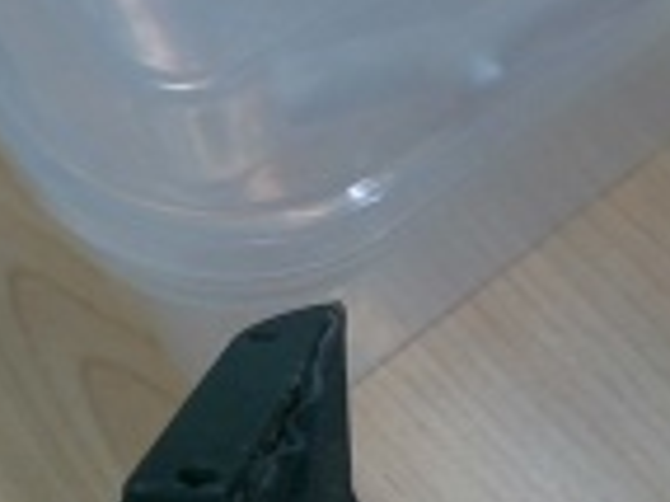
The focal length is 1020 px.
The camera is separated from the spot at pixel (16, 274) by 10.0 inches.
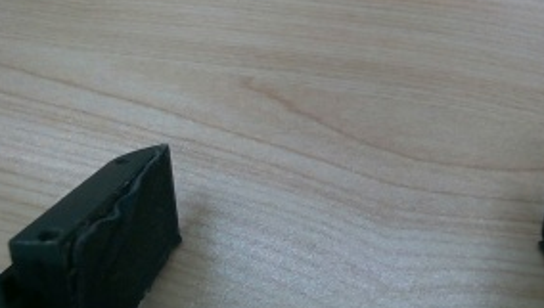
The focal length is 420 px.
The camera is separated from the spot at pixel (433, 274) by 3.6 inches.
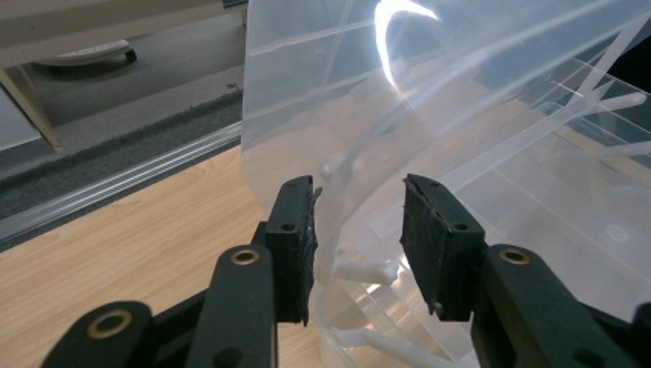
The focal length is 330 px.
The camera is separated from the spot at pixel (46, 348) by 11.1 inches.
